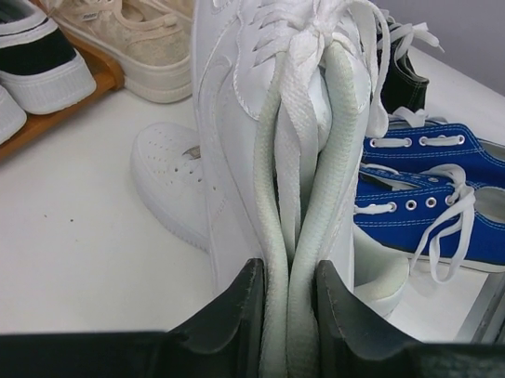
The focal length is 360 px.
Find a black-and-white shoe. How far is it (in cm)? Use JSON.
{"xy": [6, 116], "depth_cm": 32.1}
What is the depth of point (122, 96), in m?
0.427
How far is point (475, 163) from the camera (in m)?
0.364
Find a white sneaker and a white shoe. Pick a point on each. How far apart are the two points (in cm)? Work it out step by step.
White sneaker: pixel (274, 109), depth ≈ 12.4 cm
White shoe: pixel (166, 171), depth ≈ 30.4 cm
Offset in the image plane ≈ 9.7 cm
Depth offset = 30.4 - 12.4 = 18.0 cm
Distance = sqrt(offset in the image plane^2 + depth offset^2) = sqrt(9.7^2 + 18.0^2) = 20.4 cm
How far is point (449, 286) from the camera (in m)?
0.351
